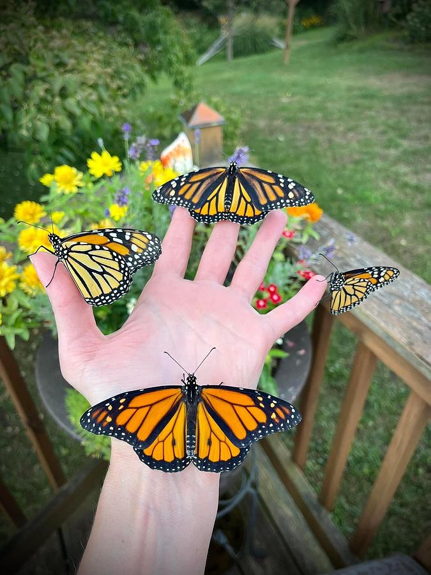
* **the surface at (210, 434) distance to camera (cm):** 22.6
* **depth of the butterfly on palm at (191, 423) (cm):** 22.4
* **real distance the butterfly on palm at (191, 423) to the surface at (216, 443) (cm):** 1.4
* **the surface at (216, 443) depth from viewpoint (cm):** 22.4
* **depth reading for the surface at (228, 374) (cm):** 26.3
